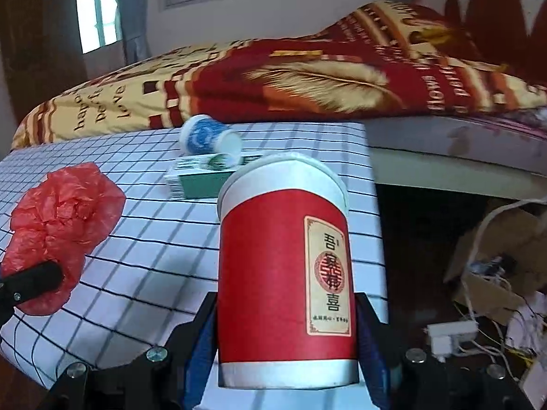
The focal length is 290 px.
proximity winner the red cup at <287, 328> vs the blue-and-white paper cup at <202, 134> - The red cup
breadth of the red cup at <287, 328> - 4.7 cm
